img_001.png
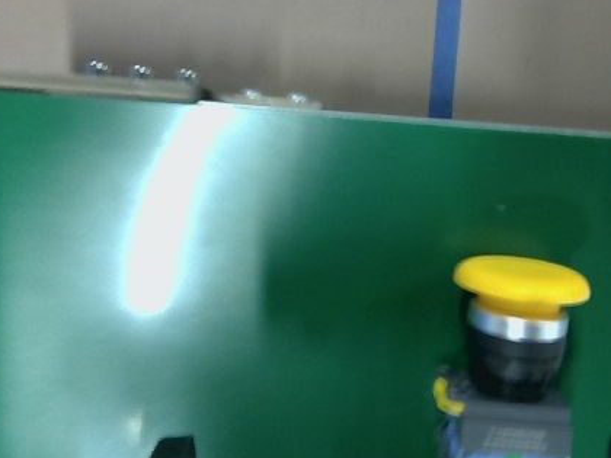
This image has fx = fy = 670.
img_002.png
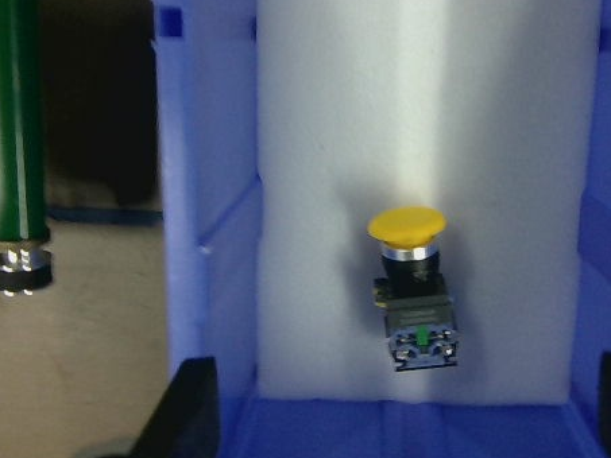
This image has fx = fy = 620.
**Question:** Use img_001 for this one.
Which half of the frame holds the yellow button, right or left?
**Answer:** right

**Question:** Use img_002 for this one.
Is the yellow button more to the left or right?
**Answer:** right

